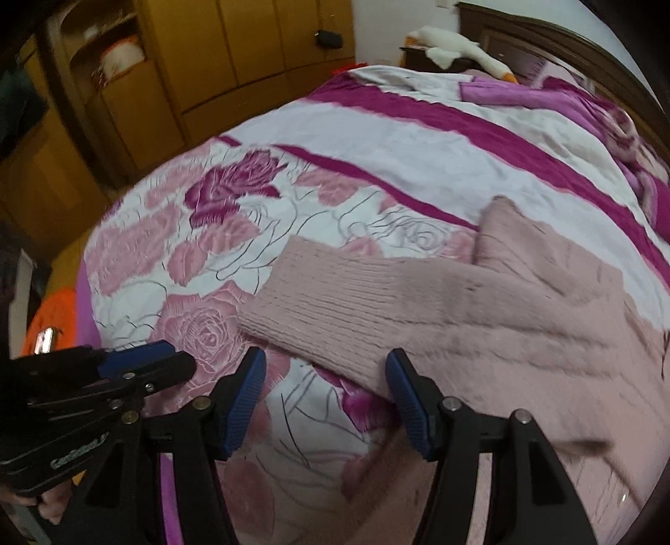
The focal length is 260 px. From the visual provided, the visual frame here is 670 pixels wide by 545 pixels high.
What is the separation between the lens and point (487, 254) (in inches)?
6.02

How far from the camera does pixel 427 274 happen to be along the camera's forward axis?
0.14 meters

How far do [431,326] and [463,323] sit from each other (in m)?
0.02

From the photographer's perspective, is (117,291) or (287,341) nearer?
(287,341)

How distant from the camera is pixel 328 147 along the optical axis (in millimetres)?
265

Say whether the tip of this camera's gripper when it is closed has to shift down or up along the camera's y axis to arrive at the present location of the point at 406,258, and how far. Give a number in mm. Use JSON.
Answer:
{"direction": "up", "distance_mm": 54}

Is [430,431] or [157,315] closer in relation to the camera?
[430,431]

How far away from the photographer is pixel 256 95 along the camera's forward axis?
1277mm

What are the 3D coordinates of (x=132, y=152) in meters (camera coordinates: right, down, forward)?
(-1.102, -0.769, 1.014)

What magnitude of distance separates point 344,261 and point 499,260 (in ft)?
0.35

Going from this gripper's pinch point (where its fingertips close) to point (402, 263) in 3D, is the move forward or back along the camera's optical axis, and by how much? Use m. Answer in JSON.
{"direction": "forward", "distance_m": 0.025}

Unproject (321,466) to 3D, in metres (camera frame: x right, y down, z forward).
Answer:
(-0.001, 0.089, 0.105)

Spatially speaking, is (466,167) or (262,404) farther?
(466,167)

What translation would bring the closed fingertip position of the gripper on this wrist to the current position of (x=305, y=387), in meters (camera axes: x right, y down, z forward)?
(-0.011, 0.018, 0.001)

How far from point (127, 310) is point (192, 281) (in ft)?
0.23

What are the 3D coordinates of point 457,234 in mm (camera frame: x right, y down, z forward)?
(106, -41, 181)

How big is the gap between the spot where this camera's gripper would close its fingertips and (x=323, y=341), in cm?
0.9

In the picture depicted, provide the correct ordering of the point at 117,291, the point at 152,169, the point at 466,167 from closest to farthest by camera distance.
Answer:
the point at 117,291 < the point at 466,167 < the point at 152,169

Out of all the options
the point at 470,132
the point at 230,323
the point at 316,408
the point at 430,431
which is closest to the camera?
the point at 430,431

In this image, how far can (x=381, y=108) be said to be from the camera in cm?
36.5

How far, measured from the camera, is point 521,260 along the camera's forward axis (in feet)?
0.46

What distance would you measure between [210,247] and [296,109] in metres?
0.34

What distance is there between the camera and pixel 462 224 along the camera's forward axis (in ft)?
0.61

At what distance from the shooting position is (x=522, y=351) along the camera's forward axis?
97 millimetres

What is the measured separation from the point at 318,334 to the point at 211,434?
8.3cm

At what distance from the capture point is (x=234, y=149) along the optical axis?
11.85 inches

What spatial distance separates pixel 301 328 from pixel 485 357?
99mm
